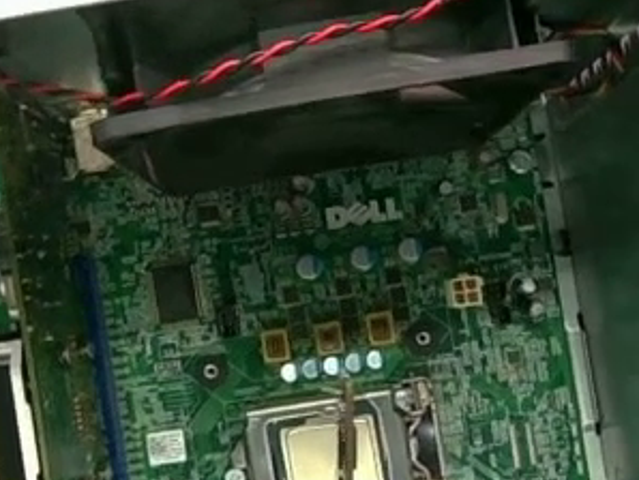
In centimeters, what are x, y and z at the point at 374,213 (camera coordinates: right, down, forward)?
(1.9, -0.9, 30.1)

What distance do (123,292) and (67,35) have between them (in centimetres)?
15.4

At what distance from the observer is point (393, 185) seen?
30.2 cm

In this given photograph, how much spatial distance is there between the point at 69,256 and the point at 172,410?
6.5 cm

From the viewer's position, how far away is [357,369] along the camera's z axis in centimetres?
28.9

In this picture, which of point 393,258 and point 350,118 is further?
point 393,258

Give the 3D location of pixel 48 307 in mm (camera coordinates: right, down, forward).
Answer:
(-80, 20, 247)

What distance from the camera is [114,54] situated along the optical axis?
162 mm

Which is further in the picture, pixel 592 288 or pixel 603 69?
pixel 592 288

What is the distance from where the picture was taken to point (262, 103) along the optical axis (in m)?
0.158

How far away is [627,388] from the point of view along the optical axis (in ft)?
0.889

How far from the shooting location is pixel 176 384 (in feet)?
0.972

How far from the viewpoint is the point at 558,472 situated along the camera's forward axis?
29.5 centimetres

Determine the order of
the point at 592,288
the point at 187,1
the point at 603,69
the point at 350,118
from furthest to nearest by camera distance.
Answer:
the point at 592,288 → the point at 603,69 → the point at 350,118 → the point at 187,1

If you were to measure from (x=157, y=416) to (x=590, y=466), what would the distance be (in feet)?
0.513

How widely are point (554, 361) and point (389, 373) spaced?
0.192 feet

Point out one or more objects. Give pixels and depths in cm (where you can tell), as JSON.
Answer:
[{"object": "expansion card", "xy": [31, 468], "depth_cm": 22.4}, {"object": "processor", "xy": [331, 472]}]

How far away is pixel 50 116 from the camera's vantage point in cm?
27.9
